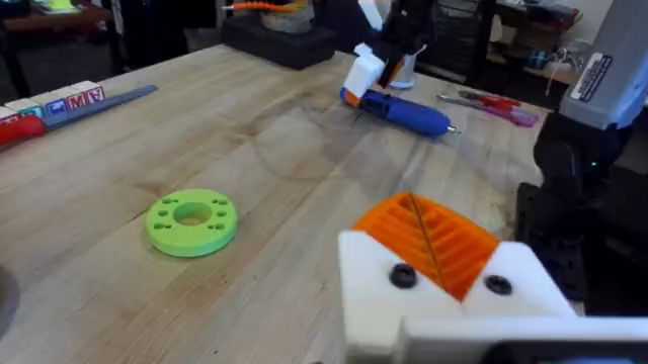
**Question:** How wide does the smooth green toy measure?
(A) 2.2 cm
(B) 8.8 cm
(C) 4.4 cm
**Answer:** (B) 8.8 cm

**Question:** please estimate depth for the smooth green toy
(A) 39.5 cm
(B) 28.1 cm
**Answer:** (A) 39.5 cm

